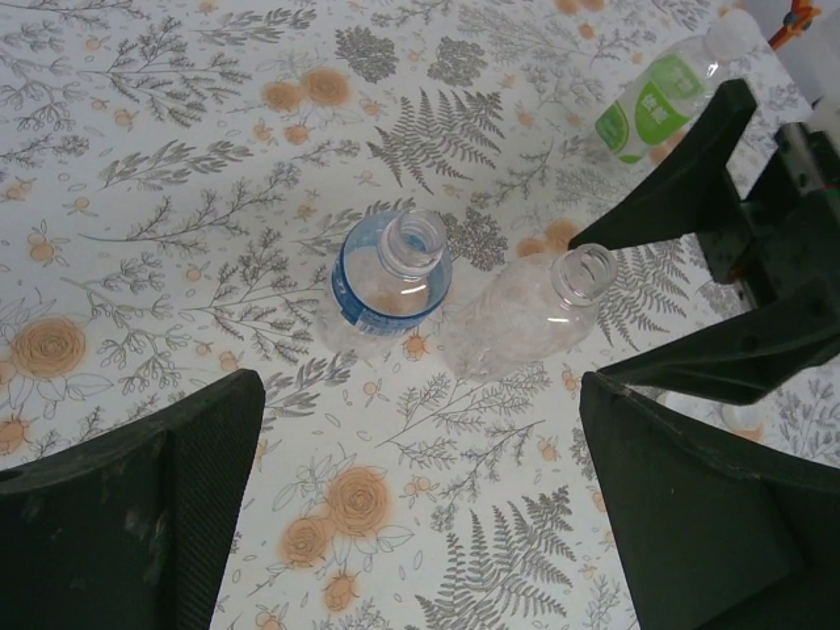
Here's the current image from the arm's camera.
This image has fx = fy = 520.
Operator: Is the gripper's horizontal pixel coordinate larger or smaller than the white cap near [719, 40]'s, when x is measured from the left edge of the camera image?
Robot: smaller
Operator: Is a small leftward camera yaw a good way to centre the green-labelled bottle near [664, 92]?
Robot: no
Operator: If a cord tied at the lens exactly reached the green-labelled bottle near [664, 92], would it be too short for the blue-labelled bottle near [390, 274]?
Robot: no
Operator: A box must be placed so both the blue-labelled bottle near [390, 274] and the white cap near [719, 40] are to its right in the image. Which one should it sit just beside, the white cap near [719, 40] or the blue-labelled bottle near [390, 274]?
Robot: the blue-labelled bottle
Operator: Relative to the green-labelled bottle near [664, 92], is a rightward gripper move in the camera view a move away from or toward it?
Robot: toward
